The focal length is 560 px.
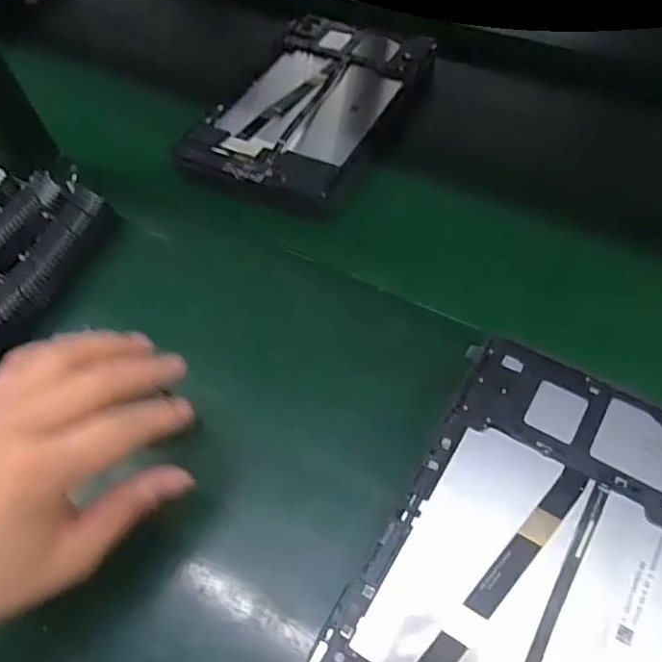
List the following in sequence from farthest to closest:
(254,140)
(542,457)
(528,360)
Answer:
(254,140), (528,360), (542,457)

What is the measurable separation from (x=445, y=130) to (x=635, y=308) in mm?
499

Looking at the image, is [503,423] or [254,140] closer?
[503,423]

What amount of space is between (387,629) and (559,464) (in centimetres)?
12.6

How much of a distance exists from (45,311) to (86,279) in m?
0.037

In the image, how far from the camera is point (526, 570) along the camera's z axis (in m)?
0.280

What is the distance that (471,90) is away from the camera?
0.947m

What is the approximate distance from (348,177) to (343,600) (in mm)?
316

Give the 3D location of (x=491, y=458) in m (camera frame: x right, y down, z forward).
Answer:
(0.089, 0.071, 0.315)

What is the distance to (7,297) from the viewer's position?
15.78 inches

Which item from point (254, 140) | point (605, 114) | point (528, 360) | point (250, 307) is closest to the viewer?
point (528, 360)

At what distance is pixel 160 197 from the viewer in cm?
48.9

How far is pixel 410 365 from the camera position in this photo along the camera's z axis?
373 mm

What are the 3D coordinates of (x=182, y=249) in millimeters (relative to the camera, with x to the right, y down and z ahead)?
(-120, -66, 455)

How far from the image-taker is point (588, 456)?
311mm

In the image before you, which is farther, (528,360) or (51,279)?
(51,279)

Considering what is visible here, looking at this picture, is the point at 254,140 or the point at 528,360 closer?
the point at 528,360

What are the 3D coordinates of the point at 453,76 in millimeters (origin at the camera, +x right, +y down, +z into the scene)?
(205, -425, 942)

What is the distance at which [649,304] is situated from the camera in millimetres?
616

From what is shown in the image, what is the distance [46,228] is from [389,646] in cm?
38.0

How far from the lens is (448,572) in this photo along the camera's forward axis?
0.933 feet

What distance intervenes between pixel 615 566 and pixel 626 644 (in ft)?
0.111

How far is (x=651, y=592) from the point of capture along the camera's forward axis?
0.272 metres
